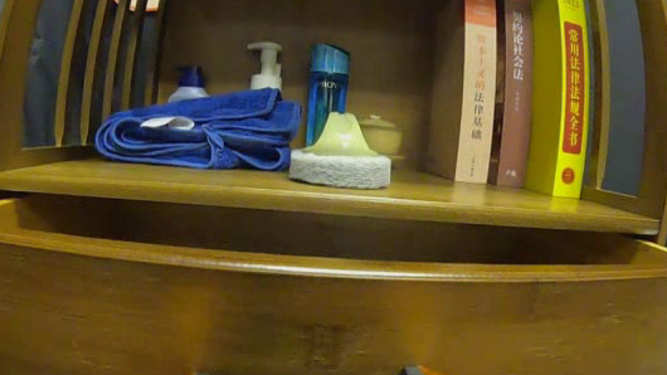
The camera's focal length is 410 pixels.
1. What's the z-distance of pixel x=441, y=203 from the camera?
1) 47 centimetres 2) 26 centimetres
2
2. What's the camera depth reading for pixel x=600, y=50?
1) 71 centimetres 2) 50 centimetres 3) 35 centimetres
3
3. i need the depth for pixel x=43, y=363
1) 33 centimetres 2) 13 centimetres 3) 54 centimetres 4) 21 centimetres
2
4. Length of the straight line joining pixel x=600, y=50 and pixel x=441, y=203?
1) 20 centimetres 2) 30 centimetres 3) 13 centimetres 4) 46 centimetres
2
